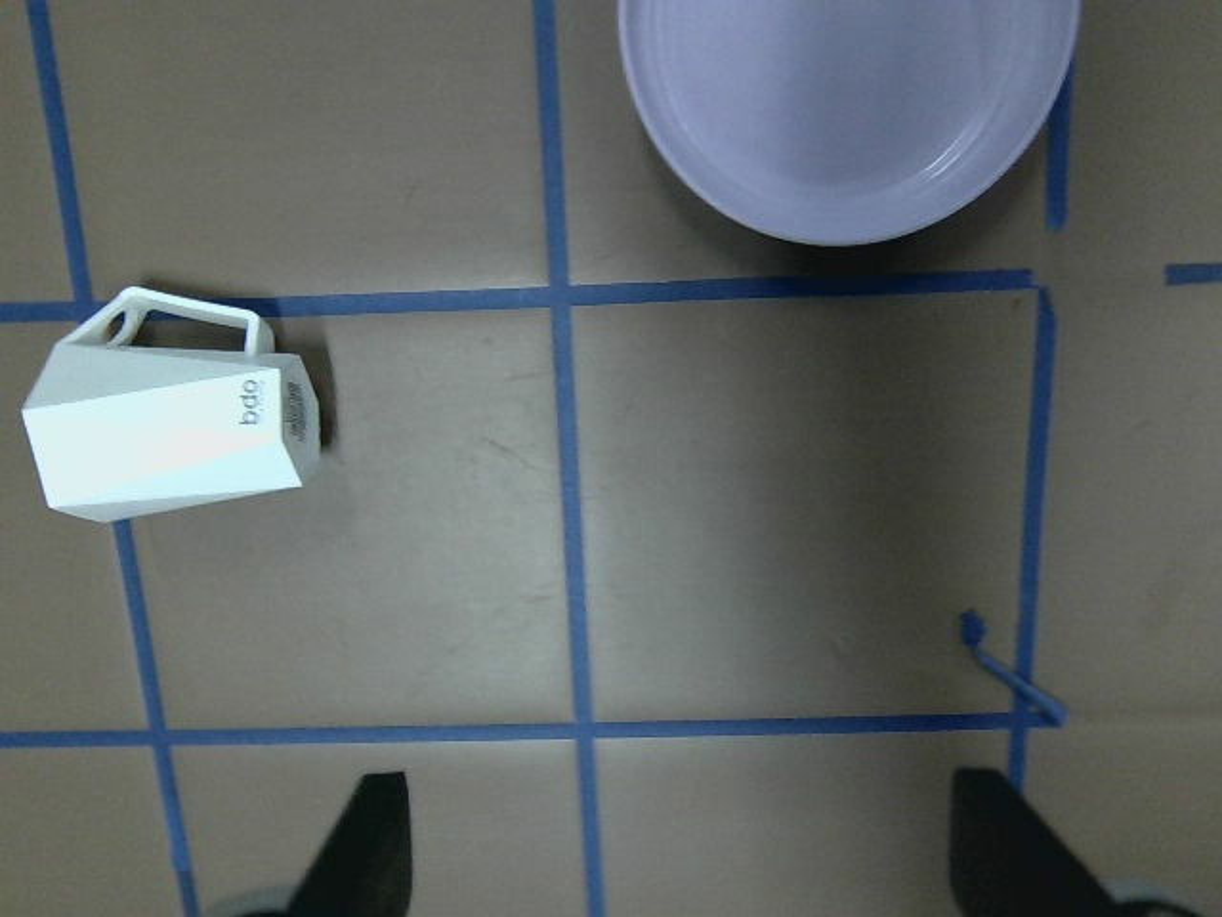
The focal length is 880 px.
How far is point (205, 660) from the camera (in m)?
0.491
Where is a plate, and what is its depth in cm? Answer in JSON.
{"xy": [833, 123], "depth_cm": 41.4}
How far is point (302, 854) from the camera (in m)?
0.520
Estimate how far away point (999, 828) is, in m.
0.127
